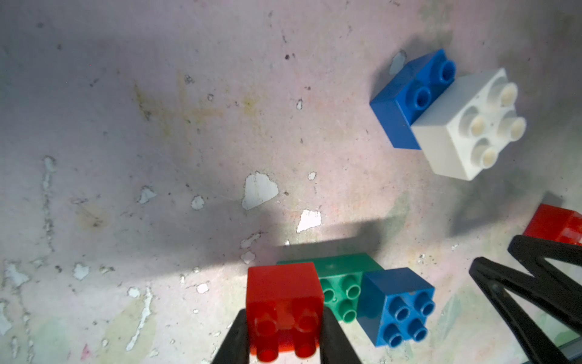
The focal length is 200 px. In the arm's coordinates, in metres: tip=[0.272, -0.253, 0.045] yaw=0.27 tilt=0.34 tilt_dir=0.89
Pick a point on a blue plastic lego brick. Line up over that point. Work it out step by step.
Blue plastic lego brick: pixel (397, 305)
Going straight down, the gripper lands at: (284, 310)
Offset right in the picture ≈ 0.057 m
Offset up in the picture ≈ -0.004 m
Picture right, in the arm's axes = (cos(yaw), sin(yaw)) = (cos(0.27), sin(0.27)) = (0.964, 0.267)
Picture up, in the arm's axes = (-sin(yaw), cos(yaw)) = (-0.267, 0.964)
Move = offset right * picture right + offset up * picture up = 0.057 * (0.964, 0.267) + (-0.004) * (-0.267, 0.964) = (0.056, 0.011) m
New position = tip + move = (0.272, -0.253) + (0.056, 0.011) = (0.328, -0.242) m
Length of the move = sqrt(0.056^2 + 0.011^2) = 0.057 m
Lined up to begin with (within 0.02 m)? 0.057 >= 0.02, so no
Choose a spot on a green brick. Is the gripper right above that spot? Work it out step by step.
Green brick: pixel (340, 271)
Going straight down, the gripper lands at: (284, 310)
Offset right in the picture ≈ 0.037 m
Offset up in the picture ≈ 0.003 m
Picture right, in the arm's axes = (cos(yaw), sin(yaw)) = (cos(0.27), sin(0.27)) = (0.964, 0.267)
Picture up, in the arm's axes = (-sin(yaw), cos(yaw)) = (-0.267, 0.964)
Move = offset right * picture right + offset up * picture up = 0.037 * (0.964, 0.267) + 0.003 * (-0.267, 0.964) = (0.035, 0.013) m
New position = tip + move = (0.272, -0.253) + (0.035, 0.013) = (0.307, -0.240) m
Length of the move = sqrt(0.035^2 + 0.013^2) = 0.037 m
Lined up (within 0.02 m)? 0.037 >= 0.02, so no
